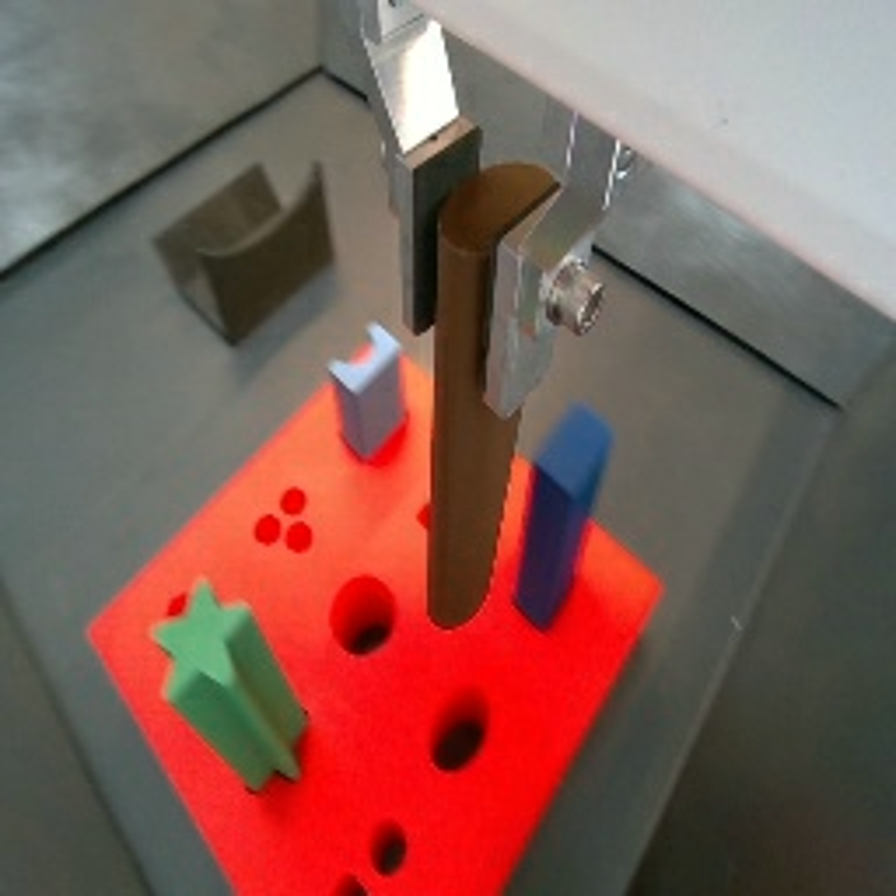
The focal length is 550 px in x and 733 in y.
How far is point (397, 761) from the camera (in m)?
0.27
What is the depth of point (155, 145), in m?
0.58
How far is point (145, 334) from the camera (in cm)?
48.1
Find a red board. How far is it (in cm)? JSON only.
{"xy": [432, 757], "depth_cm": 28.1}
